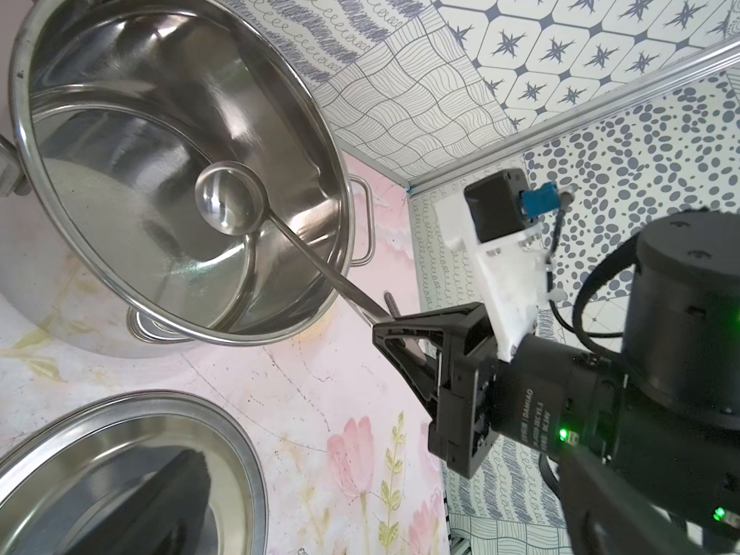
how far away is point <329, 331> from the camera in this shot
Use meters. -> 0.566 meters
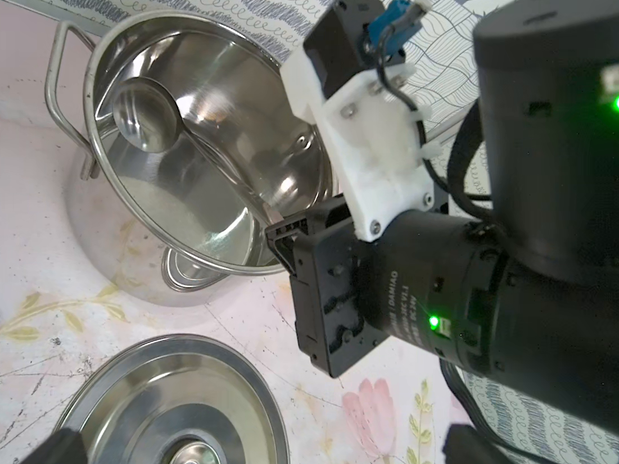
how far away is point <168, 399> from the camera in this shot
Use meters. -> 0.383 meters
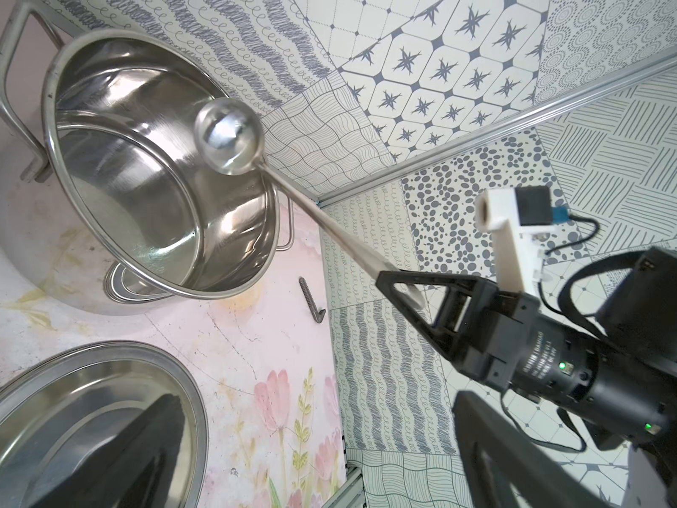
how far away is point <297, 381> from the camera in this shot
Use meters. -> 0.623 meters
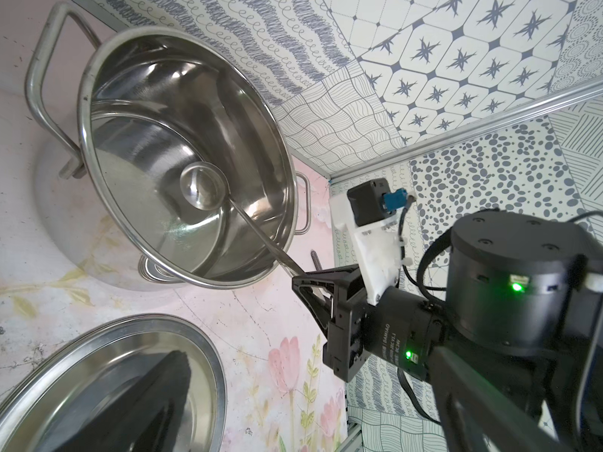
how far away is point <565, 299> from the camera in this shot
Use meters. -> 0.125 meters
